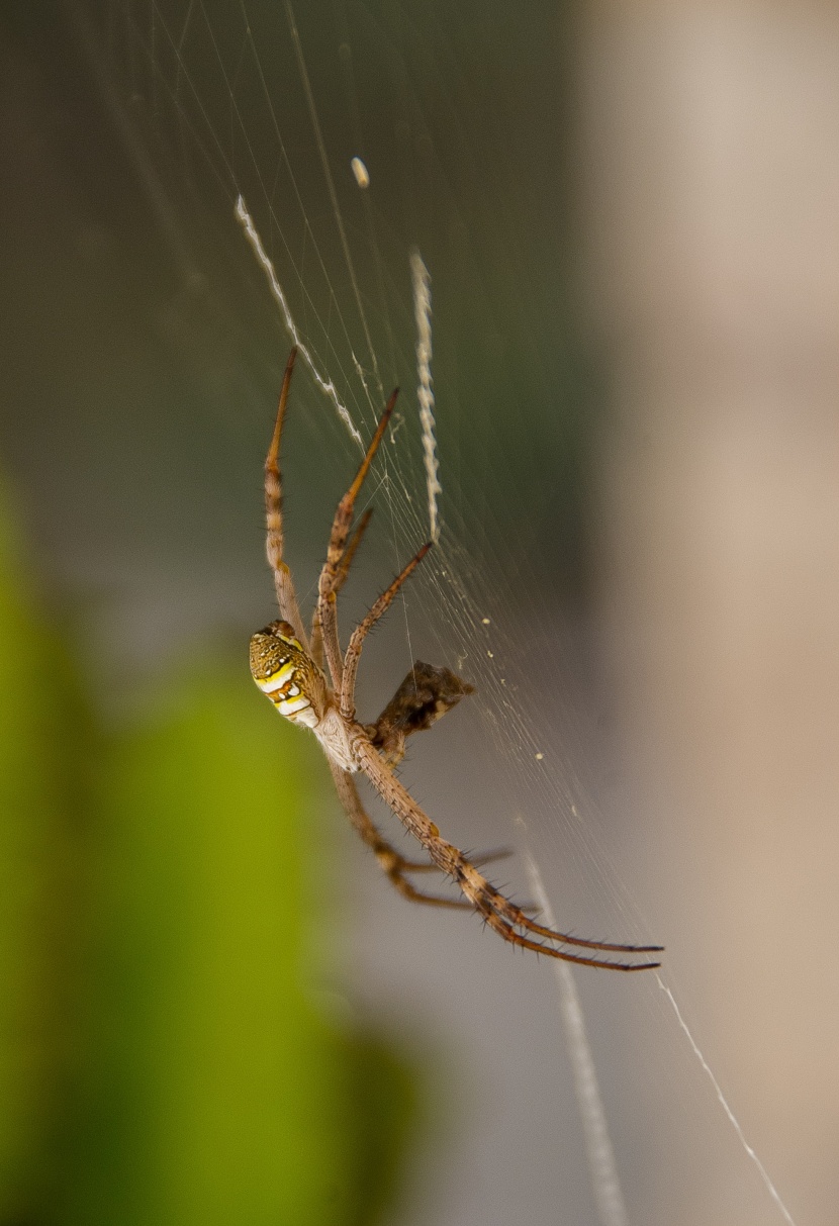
Roughly how long would you say the spider seen at <397, 721> is?
[1] 2.8 cm [2] 1.5 cm [3] 0.9 cm [4] 5.0 cm
4
distance camera the spider seen at <397, 721>
[1] 10.4 cm [2] 21.9 cm [3] 46.1 cm
1
